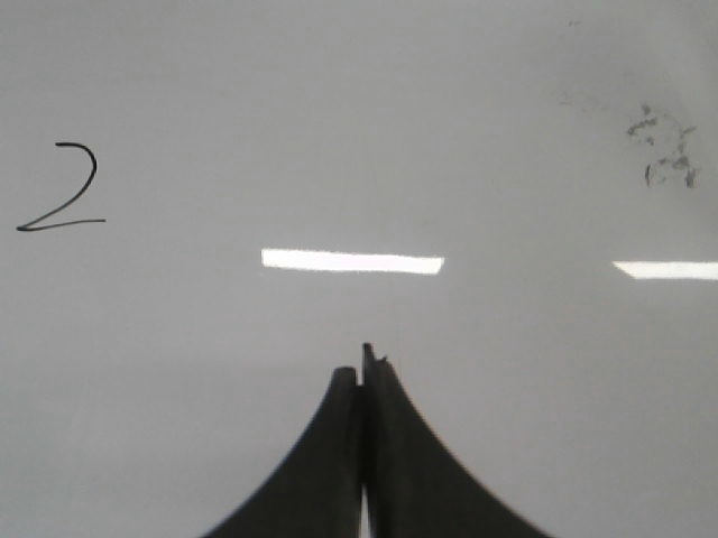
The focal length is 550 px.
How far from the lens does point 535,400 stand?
369 mm

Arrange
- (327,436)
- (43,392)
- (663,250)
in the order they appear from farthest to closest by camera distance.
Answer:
(663,250) > (43,392) > (327,436)

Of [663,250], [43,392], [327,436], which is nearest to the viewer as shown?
[327,436]

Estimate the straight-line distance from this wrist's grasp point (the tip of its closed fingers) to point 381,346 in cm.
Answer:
24.9

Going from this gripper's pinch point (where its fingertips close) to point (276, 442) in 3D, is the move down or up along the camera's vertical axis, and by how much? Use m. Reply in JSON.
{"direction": "down", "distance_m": 0.087}

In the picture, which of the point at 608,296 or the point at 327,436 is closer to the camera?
the point at 327,436

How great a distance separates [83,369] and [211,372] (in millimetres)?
78

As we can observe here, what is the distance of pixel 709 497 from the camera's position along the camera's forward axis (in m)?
0.374

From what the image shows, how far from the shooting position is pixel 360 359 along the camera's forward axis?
36.2 cm

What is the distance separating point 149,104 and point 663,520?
1.439ft

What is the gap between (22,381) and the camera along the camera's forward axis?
345 millimetres

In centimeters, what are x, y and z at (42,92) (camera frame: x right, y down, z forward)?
(-20.3, -10.6, 36.1)

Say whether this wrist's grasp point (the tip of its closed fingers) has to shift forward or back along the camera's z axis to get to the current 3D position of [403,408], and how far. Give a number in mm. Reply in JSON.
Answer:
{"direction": "back", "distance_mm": 24}

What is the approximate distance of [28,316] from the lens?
34.9cm

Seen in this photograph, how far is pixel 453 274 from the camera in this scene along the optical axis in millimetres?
370

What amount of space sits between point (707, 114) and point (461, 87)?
170 mm

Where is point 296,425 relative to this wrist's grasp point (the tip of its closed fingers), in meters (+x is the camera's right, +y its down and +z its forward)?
(-0.041, 0.077, 0.240)

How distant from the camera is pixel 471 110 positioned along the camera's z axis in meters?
0.380

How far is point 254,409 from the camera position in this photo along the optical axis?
1.164 feet

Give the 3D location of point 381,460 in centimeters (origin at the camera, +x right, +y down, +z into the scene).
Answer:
(0.4, 2.9, 8.0)

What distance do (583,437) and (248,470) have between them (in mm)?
220

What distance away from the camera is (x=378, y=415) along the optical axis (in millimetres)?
90

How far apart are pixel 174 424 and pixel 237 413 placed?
39mm

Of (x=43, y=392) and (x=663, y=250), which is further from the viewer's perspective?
(x=663, y=250)

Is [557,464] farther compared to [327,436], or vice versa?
[557,464]

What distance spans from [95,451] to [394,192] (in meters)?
0.250

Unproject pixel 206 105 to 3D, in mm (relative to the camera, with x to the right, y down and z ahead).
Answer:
(-98, -100, 368)
